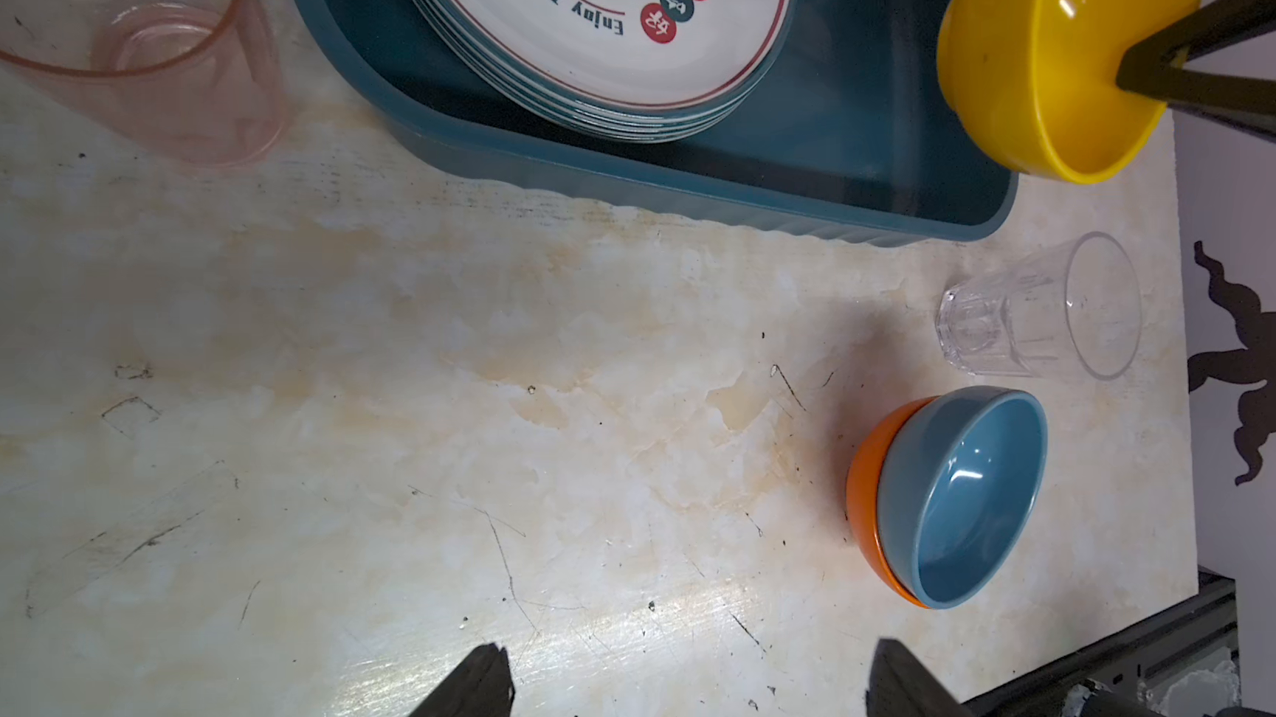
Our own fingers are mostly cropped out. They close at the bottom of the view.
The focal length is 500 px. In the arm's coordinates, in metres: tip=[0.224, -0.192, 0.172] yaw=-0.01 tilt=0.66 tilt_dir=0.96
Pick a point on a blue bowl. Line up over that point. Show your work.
Blue bowl: pixel (972, 498)
Spot straight below the gripper: (541, 524)
Error right in the image ≈ 0.254 m
Error up in the image ≈ 0.003 m
Image right, in the arm's axes = (cos(yaw), sin(yaw)) = (cos(-0.01), sin(-0.01)) = (1.000, -0.010)
Image up, in the arm's axes = (-sin(yaw), cos(yaw)) = (0.010, 1.000)
Move = error right * image right + error up * image up = 0.254 * (1.000, -0.010) + 0.003 * (0.010, 1.000) = (0.254, 0.000) m
Target = tip + move = (0.224, -0.192) + (0.254, 0.000) = (0.478, -0.192) m
Length of the move = sqrt(0.254^2 + 0.000^2) = 0.254 m
Lined up before the move (within 0.02 m)? 0.254 >= 0.02, so no
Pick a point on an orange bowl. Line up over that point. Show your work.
Orange bowl: pixel (865, 490)
Spot straight below the gripper: (541, 524)
Error right in the image ≈ 0.165 m
Error up in the image ≈ 0.012 m
Image right, in the arm's axes = (cos(yaw), sin(yaw)) = (cos(-0.01), sin(-0.01)) = (1.000, -0.010)
Image up, in the arm's axes = (-sin(yaw), cos(yaw)) = (0.010, 1.000)
Move = error right * image right + error up * image up = 0.165 * (1.000, -0.010) + 0.012 * (0.010, 1.000) = (0.165, 0.010) m
Target = tip + move = (0.224, -0.192) + (0.165, 0.010) = (0.389, -0.182) m
Length of the move = sqrt(0.165^2 + 0.010^2) = 0.165 m
Lined up before the move (within 0.02 m)? 0.165 >= 0.02, so no
